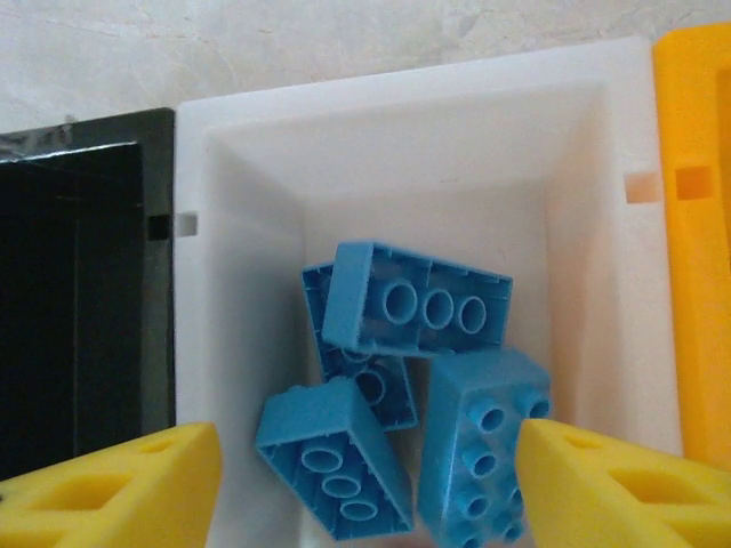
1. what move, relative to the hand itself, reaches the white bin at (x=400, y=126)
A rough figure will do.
1 cm to the right, then 5 cm up, then 6 cm forward
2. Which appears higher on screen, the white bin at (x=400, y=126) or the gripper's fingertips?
the white bin at (x=400, y=126)
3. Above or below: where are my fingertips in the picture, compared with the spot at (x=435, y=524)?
above
